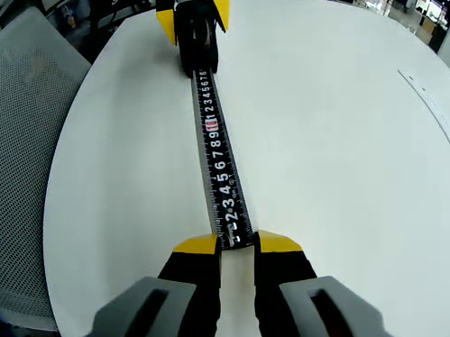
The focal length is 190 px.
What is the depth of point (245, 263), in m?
0.115
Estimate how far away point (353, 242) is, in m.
0.115
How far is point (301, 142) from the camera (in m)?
0.167
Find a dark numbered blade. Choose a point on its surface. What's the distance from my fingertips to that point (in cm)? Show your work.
Where the fingertips would meet: pixel (237, 232), depth ≈ 12.5 cm
Dark numbered blade: pixel (225, 197), depth ≈ 13.0 cm
Ahead = object depth - fingertip depth = 13.0 - 12.5 = 0.5 cm
Right of the fingertips ≈ -0.8 cm
Down from the fingertips ≈ -2.5 cm
Total distance = √(ahead² + right² + down²) = √(0.5² + (-0.8)² + (-2.5)²) = 2.7 cm
